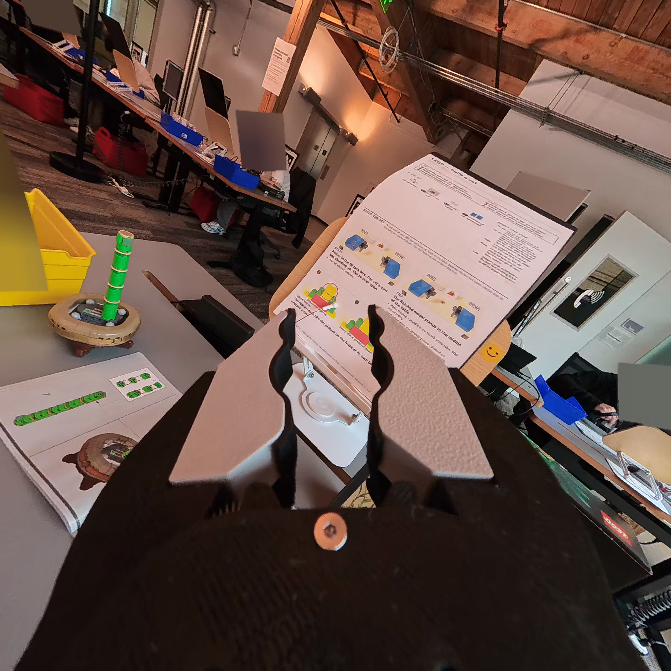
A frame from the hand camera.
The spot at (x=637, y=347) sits 11.2 feet from the camera.
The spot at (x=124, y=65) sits 8.4 feet from the camera.
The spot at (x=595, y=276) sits 10.8 feet from the camera.
